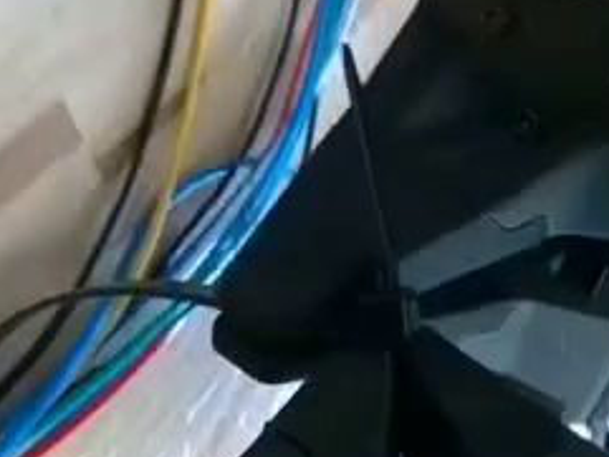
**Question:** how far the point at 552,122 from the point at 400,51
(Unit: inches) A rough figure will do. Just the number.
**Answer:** 1

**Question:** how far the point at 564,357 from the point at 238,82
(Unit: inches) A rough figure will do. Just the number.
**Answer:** 5

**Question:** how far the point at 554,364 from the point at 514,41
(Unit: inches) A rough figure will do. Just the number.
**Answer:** 2

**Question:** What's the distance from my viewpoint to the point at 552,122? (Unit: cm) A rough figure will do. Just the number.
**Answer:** 13

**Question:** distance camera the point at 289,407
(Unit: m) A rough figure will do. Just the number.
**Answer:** 0.08

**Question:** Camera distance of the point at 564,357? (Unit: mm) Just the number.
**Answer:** 139

